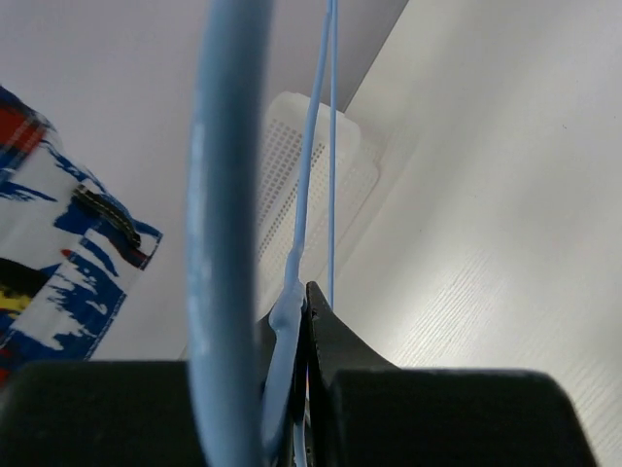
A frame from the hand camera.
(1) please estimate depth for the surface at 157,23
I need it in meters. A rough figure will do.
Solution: 0.53 meters.
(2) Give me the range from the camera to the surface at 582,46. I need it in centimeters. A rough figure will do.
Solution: 41 centimeters.
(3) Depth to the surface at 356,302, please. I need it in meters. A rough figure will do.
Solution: 0.55 meters.
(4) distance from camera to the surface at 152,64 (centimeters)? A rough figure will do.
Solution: 55 centimeters.
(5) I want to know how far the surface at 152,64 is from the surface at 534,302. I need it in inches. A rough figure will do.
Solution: 23 inches.
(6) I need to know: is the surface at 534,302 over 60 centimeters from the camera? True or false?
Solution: False.
